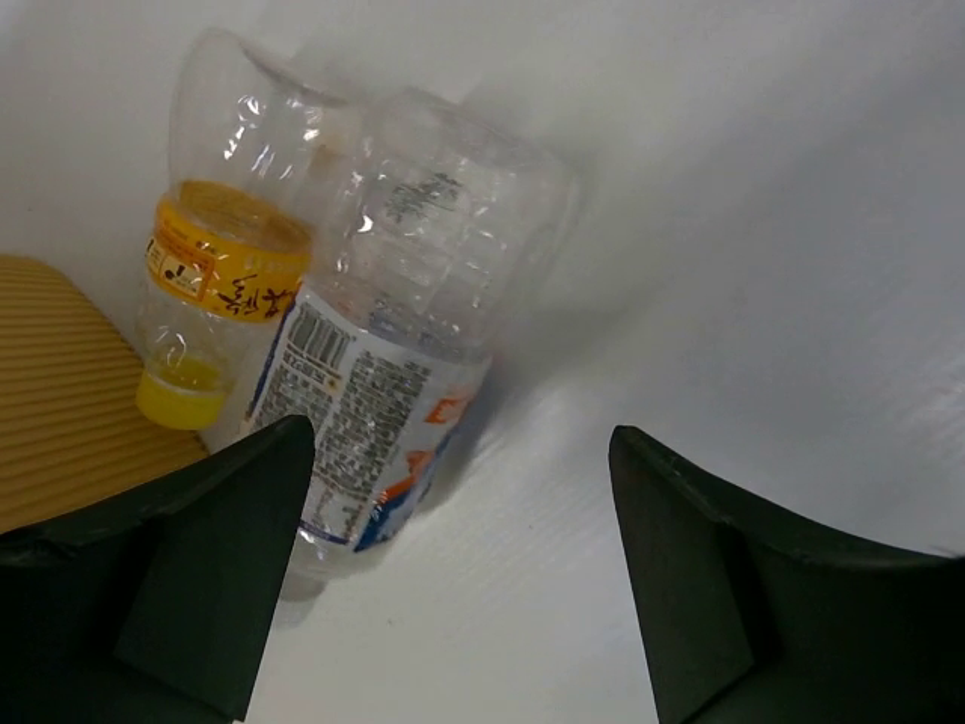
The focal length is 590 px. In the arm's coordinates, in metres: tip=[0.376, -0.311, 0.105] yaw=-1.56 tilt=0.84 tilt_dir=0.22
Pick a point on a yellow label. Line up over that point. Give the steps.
Yellow label: at (246, 282)
Going straight down, the gripper lands at: (517, 395)
Offset right in the image: about -0.086 m
Offset up in the image: about 0.042 m
Image right, in the arm's axes = (cos(yaw), sin(yaw)) = (cos(-1.56), sin(-1.56)) = (0.011, -1.000)
Image up, in the arm's axes = (-sin(yaw), cos(yaw)) = (1.000, 0.011)
Move = offset right * image right + offset up * image up = -0.086 * (0.011, -1.000) + 0.042 * (1.000, 0.011) = (0.041, 0.086) m
New position = tip + move = (0.376, -0.311) + (0.041, 0.086) = (0.417, -0.225) m
Length of the move = sqrt(0.041^2 + 0.086^2) = 0.095 m
Lined up to begin with (within 0.02 m)? 0.095 >= 0.02, so no
